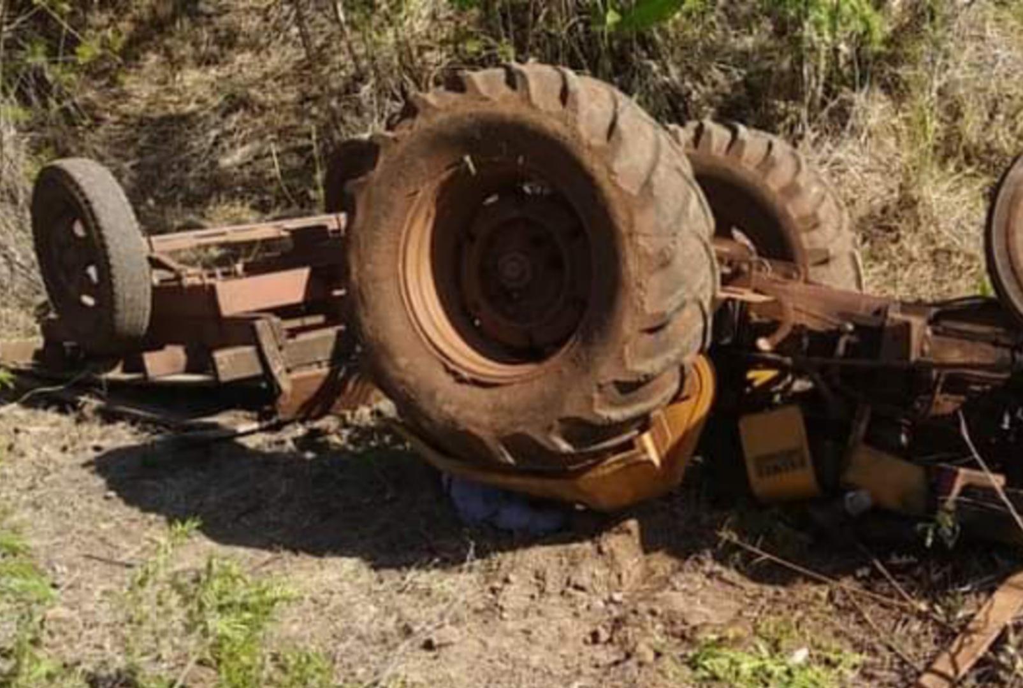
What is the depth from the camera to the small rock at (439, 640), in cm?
380.3
